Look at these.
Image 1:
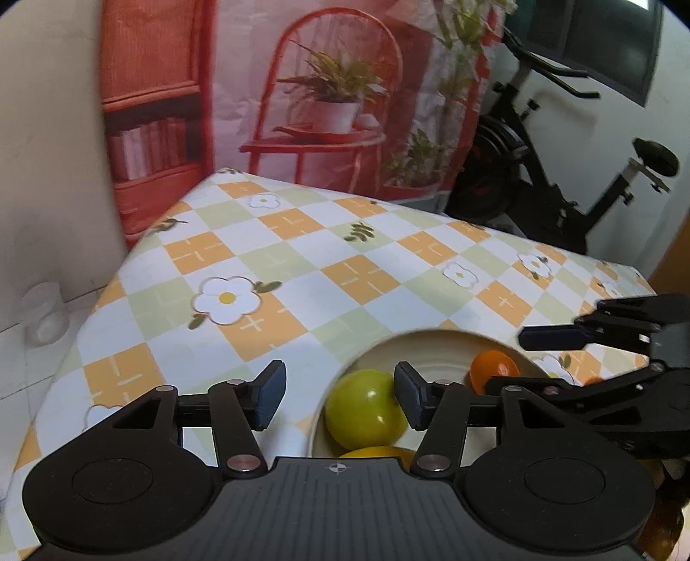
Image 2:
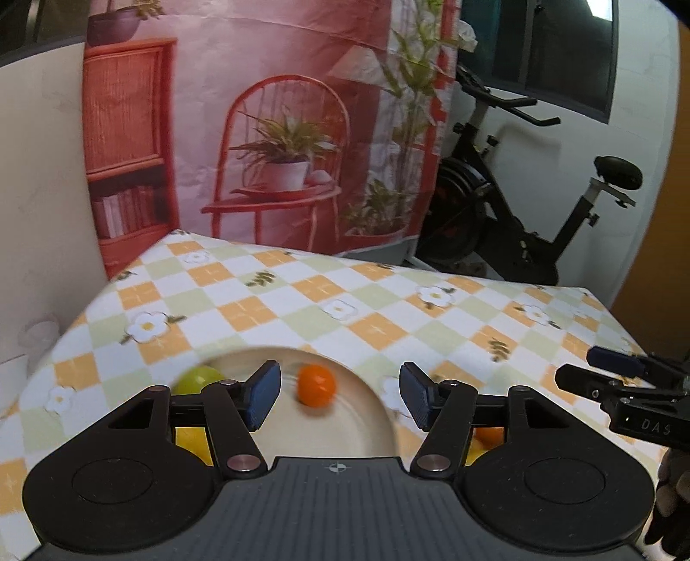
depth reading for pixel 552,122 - 1033 mm
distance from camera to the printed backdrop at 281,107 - 740 mm
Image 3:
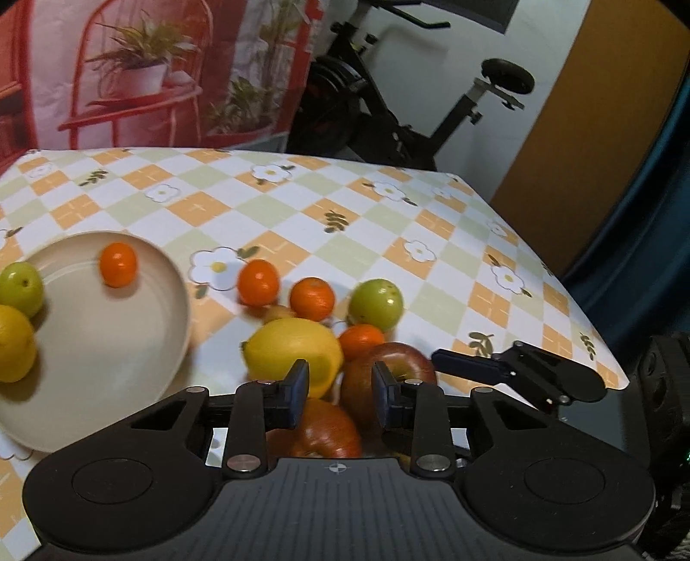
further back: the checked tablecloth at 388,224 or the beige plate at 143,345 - the checked tablecloth
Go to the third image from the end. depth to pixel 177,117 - 488 mm
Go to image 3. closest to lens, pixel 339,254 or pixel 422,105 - pixel 339,254
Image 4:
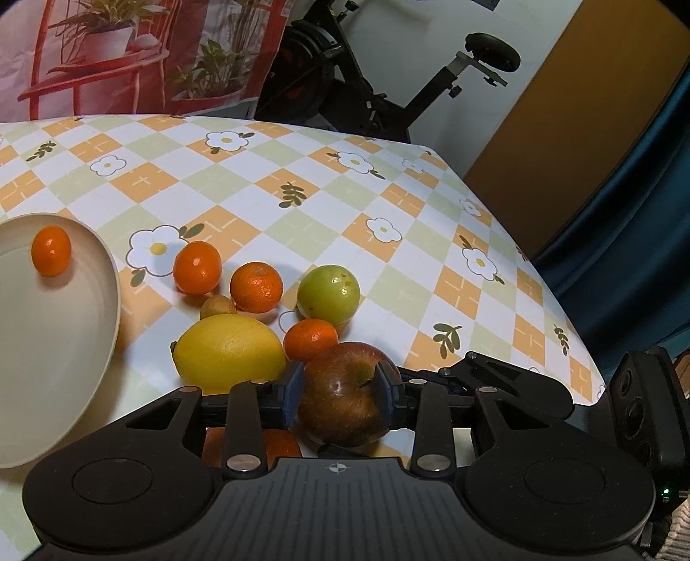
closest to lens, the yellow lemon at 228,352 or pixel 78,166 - the yellow lemon at 228,352
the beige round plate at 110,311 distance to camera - 173 mm
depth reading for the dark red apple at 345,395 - 150 mm
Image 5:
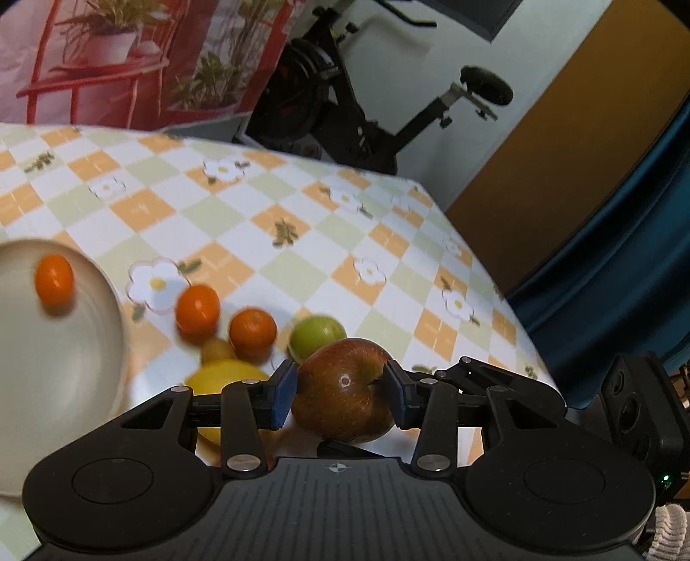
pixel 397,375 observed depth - 130 mm
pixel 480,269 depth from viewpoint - 524 mm
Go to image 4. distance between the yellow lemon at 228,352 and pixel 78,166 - 303 mm
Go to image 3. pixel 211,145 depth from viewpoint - 983 mm
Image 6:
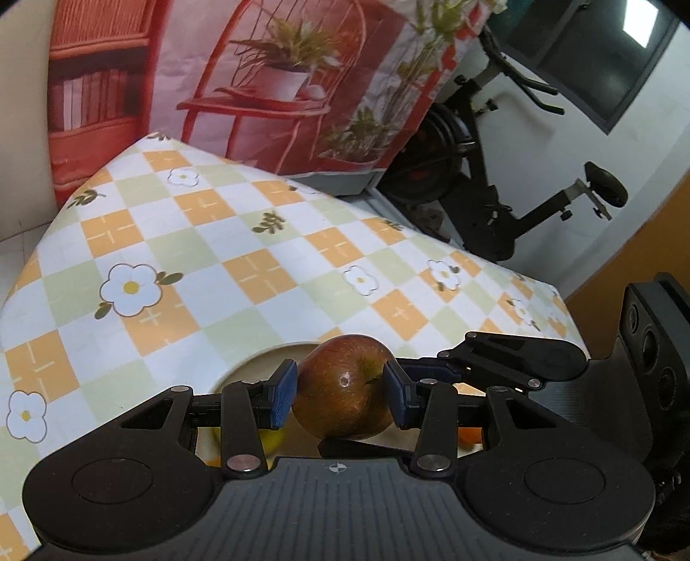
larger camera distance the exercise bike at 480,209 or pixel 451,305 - the exercise bike at 480,209
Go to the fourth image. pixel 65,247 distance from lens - 168 mm
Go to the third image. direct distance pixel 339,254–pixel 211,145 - 909 mm
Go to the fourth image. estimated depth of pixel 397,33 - 1077 mm
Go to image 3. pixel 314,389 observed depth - 190 mm
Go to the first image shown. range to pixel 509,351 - 224 mm
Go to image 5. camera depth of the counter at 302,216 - 389 mm
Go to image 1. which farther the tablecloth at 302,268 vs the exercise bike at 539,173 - the exercise bike
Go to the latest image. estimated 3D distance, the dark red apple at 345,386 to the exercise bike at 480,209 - 1272 mm
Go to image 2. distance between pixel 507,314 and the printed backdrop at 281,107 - 720 mm
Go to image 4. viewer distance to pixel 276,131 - 421 mm
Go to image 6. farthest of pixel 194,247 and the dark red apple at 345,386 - pixel 194,247
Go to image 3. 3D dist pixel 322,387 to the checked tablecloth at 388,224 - 271 mm
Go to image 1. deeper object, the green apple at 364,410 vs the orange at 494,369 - the orange
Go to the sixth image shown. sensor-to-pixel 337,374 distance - 152 mm
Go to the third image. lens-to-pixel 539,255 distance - 829 mm
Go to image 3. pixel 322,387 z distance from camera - 194 mm
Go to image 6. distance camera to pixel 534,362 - 164 mm
